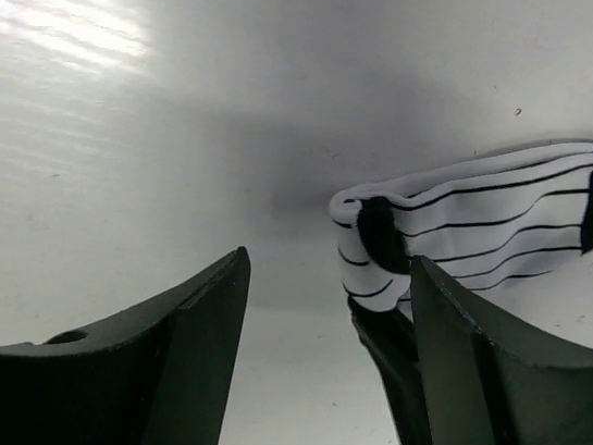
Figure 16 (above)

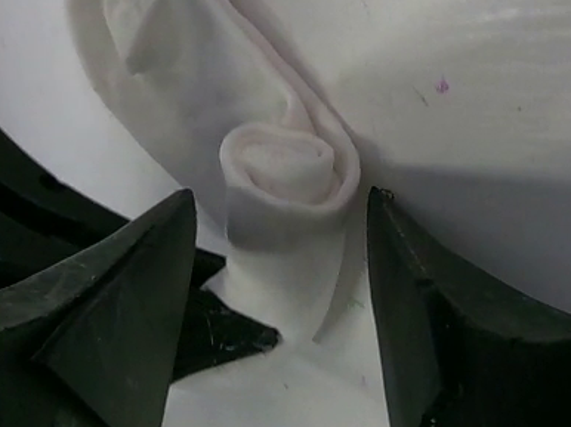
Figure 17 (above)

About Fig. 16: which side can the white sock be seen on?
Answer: right
